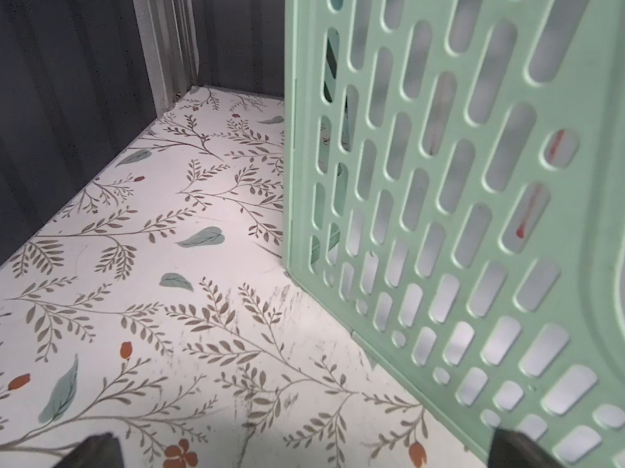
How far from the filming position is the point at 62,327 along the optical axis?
0.22 meters

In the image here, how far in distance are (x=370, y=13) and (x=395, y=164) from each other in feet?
0.17

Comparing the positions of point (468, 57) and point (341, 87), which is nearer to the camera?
point (468, 57)

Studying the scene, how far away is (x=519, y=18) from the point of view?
9.9cm

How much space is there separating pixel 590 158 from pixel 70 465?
0.451 ft

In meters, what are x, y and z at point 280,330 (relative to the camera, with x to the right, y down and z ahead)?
(-0.019, 0.052, 0.225)

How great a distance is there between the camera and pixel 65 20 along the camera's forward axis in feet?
1.07

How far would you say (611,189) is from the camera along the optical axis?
0.10m

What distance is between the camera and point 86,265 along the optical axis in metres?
0.25

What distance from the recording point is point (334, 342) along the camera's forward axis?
22.1 centimetres

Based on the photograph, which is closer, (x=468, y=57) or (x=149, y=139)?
(x=468, y=57)

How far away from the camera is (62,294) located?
23.4 cm

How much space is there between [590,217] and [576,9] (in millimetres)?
49

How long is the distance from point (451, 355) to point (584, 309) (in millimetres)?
69

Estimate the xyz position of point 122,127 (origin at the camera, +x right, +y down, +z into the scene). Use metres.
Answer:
(-0.208, -0.109, 0.420)

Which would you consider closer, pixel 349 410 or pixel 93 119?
pixel 349 410

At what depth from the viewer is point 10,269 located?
24.5 centimetres

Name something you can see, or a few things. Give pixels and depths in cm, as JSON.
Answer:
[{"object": "mint-green file rack", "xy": [468, 185], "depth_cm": 12.9}]
